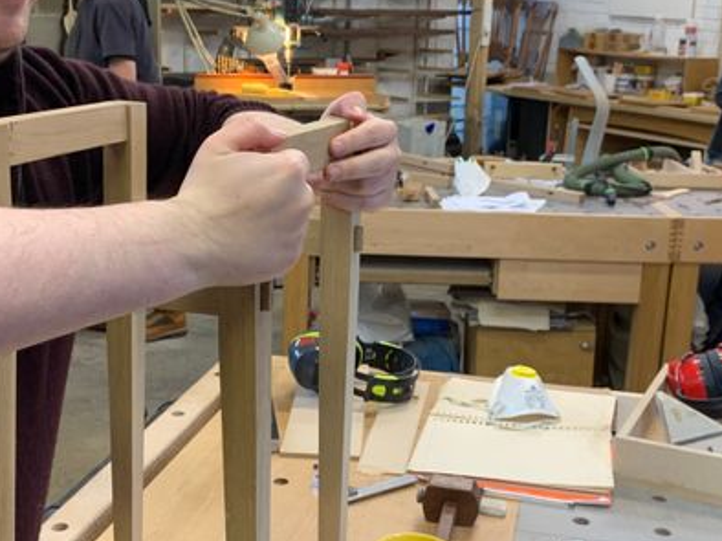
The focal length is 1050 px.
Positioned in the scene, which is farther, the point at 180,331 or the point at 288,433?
the point at 180,331

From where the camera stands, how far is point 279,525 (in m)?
1.35

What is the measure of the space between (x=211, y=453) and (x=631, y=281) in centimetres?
180

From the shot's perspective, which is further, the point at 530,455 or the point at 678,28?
the point at 678,28

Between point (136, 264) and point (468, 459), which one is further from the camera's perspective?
point (468, 459)

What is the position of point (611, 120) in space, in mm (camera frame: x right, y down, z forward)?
(1773, -1066, 7526)

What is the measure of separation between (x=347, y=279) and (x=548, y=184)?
7.84 feet

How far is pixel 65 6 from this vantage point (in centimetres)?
554

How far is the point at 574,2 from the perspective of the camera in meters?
8.80

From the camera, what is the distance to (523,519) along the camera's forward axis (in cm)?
141

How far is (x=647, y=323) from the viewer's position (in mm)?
3057

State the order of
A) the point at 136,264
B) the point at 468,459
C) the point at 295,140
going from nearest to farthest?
1. the point at 136,264
2. the point at 295,140
3. the point at 468,459

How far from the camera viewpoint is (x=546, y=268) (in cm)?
299

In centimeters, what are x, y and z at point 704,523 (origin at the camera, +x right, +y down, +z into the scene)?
(47, 34, 144)

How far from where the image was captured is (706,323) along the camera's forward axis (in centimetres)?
325

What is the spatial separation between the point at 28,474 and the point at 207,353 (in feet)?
12.2

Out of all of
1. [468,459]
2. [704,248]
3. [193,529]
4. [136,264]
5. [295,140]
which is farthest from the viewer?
[704,248]

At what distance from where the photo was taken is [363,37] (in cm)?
718

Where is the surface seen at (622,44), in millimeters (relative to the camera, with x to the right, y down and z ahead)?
(1975, -1707, 8035)

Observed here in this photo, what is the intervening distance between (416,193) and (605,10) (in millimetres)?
5938

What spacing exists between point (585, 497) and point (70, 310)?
3.19 feet

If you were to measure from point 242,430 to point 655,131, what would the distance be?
670 cm

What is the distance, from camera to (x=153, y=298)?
75cm
